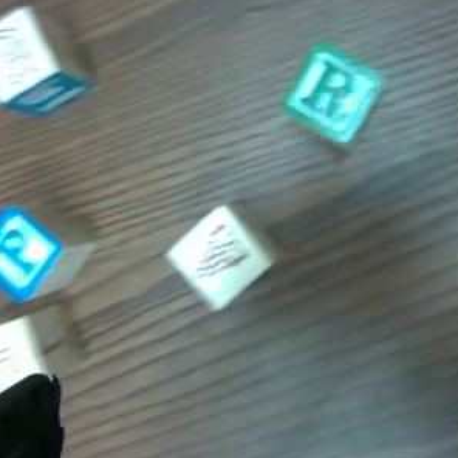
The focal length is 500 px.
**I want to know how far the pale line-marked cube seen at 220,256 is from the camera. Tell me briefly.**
Approximately 19.4cm.

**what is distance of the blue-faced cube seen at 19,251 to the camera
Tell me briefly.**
Around 20.4cm.

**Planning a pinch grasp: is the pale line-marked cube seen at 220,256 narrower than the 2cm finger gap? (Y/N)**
N

